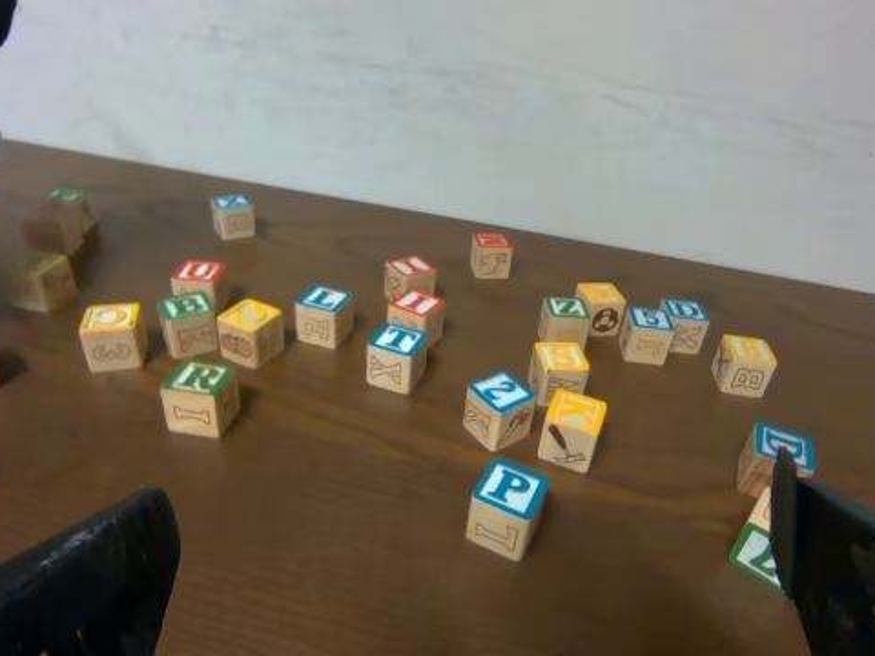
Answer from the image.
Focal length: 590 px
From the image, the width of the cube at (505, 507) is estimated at 31mm.
